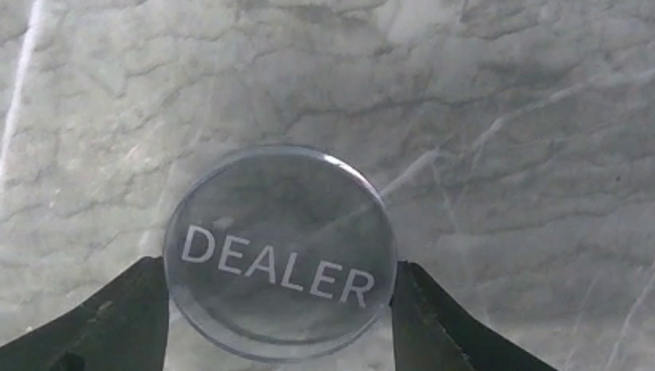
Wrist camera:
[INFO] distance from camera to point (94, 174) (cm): 14.6
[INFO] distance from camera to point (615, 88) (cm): 13.9
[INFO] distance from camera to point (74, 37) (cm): 13.4
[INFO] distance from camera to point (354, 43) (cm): 13.5
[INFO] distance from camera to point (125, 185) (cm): 14.7
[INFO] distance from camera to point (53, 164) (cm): 14.5
